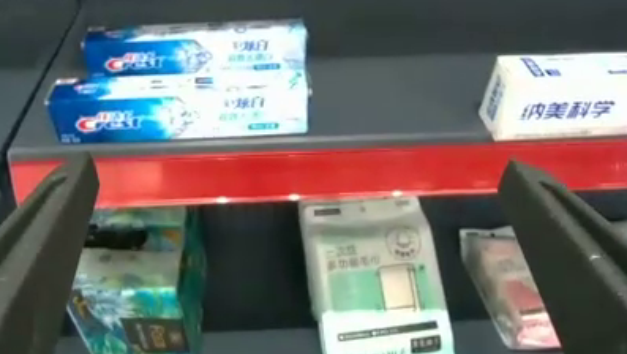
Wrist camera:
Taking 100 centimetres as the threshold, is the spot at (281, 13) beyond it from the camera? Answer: no
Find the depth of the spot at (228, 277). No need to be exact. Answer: approx. 79 centimetres
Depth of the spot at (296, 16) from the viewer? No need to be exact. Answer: approx. 58 centimetres
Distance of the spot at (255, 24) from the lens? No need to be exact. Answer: approx. 47 centimetres
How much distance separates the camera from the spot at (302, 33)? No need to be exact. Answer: approx. 47 centimetres
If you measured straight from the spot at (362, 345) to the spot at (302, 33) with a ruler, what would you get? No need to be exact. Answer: approx. 41 centimetres
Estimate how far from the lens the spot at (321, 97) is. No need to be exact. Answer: approx. 46 centimetres
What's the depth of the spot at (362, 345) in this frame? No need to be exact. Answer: approx. 67 centimetres
